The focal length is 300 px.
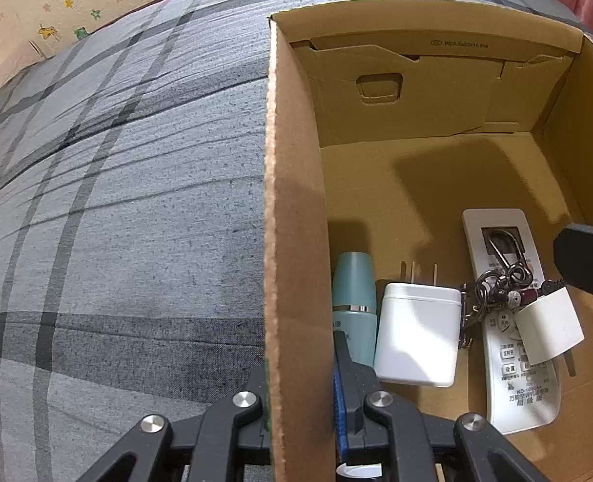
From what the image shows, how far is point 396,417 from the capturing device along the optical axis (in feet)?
0.219

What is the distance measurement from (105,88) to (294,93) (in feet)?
1.506

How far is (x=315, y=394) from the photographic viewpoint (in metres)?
0.076

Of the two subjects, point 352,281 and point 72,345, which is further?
point 72,345

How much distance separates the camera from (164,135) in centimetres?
27.9

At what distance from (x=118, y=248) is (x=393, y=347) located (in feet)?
0.725

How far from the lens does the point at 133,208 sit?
23.9 cm

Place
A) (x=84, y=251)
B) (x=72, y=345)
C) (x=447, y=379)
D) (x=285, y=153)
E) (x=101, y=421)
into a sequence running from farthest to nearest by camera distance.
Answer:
(x=84, y=251) → (x=72, y=345) → (x=101, y=421) → (x=447, y=379) → (x=285, y=153)

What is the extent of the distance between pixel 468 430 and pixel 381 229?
0.142 metres

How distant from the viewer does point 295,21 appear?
13.3 cm

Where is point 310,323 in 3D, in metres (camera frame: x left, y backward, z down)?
(-0.004, -0.084, 0.023)

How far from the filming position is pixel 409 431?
6.1 centimetres

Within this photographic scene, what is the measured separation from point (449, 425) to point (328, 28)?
0.187 m

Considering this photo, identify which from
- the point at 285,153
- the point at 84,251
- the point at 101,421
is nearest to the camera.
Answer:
the point at 285,153

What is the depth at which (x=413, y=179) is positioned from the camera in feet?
0.650

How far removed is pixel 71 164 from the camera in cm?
30.2

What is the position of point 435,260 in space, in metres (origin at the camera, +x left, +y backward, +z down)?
(-0.086, -0.171, 0.011)

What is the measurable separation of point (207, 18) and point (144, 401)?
575 millimetres

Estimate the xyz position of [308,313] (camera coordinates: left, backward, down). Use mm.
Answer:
(-3, -84, 21)

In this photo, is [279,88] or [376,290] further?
[376,290]

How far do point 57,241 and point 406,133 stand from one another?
344 millimetres

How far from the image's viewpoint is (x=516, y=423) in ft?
0.330

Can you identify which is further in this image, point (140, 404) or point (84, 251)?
point (84, 251)
